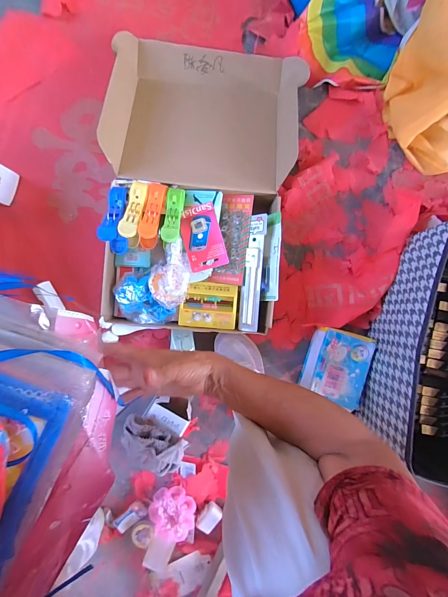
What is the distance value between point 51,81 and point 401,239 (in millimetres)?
799

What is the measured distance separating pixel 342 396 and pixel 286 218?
39.7 centimetres

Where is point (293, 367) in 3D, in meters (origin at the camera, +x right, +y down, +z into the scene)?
(0.155, 0.154, 0.618)

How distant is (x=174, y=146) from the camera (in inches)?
22.65

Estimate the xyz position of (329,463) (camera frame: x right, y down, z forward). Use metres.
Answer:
(0.110, 0.173, 0.288)

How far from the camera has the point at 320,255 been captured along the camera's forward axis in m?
0.615

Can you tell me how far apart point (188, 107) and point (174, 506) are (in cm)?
84.0

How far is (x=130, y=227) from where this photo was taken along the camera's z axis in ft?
1.588

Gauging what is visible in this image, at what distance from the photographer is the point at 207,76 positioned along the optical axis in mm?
607

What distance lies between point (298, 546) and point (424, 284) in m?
0.432

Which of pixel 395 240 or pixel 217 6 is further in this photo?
pixel 217 6

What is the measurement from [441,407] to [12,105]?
113.2 centimetres

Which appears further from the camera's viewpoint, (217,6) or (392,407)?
(217,6)

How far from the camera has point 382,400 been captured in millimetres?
511

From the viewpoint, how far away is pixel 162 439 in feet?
1.699

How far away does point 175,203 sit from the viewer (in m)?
0.521

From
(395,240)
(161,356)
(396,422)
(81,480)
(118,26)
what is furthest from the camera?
(118,26)

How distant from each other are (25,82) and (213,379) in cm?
73.8

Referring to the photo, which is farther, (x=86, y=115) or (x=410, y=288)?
(x=86, y=115)

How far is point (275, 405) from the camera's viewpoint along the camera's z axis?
1.067 feet

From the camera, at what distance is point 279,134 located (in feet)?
1.871

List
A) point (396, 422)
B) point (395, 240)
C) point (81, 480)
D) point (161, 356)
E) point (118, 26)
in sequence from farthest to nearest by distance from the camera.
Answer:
1. point (118, 26)
2. point (395, 240)
3. point (396, 422)
4. point (161, 356)
5. point (81, 480)

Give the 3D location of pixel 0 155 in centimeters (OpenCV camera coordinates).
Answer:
(-47.9, -30.6, 59.1)
